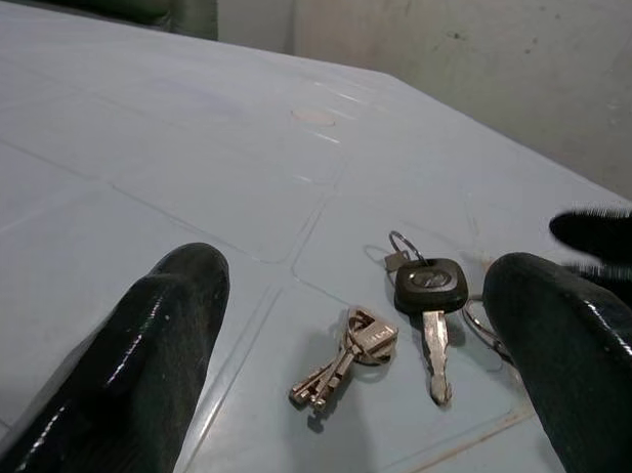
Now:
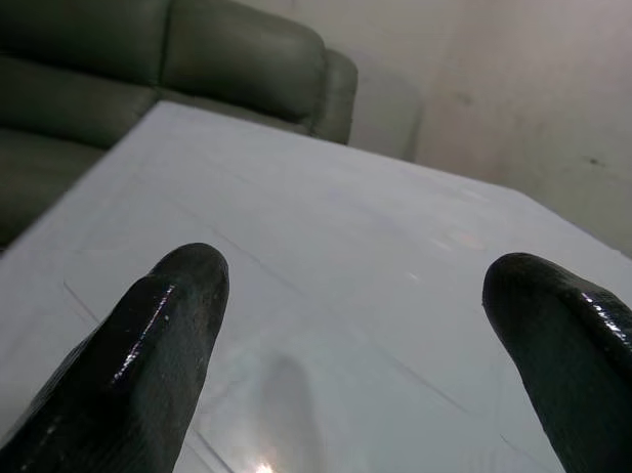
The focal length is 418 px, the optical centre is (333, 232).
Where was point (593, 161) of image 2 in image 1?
[456, 36]
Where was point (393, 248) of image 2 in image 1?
[225, 129]
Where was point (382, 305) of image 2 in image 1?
[192, 180]
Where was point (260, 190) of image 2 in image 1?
[62, 83]
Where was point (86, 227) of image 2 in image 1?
out of view
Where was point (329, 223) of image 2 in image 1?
[149, 111]
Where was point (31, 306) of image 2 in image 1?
out of view
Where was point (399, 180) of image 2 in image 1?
[254, 69]
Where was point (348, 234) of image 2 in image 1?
[171, 120]
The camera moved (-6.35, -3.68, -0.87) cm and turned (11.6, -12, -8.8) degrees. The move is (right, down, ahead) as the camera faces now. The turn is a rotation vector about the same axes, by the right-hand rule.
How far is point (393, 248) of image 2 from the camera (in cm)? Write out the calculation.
In image 1: (225, 129)
Lens distortion: small
Without the rotation = (225, 129) rotated by (-11.6, 12, 8.8) degrees = (326, 209)
Parallax in x = 326 - 393 = -67 px
Pixels from centre = 326 - 333 = -7 px
Depth = (focal length * move right - pixels from centre * move ahead) / parallax = (418 * (-6.35) - (-7) * (-0.87)) / (-67) = (-2654.3 - 6.09) / (-67) = -2660.39 / (-67) = 39.7 cm
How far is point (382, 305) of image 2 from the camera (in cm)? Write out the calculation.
In image 1: (192, 180)
Lens distortion: small
Without the rotation = (192, 180) rotated by (-11.6, 12, 8.8) degrees = (288, 252)
Parallax in x = 288 - 382 = -94 px
Pixels from centre = 288 - 333 = -45 px
Depth = (focal length * move right - pixels from centre * move ahead) / parallax = (418 * (-6.35) - (-45) * (-0.87)) / (-94) = (-2654.3 - 39.15) / (-94) = -2693.45 / (-94) = 28.7 cm
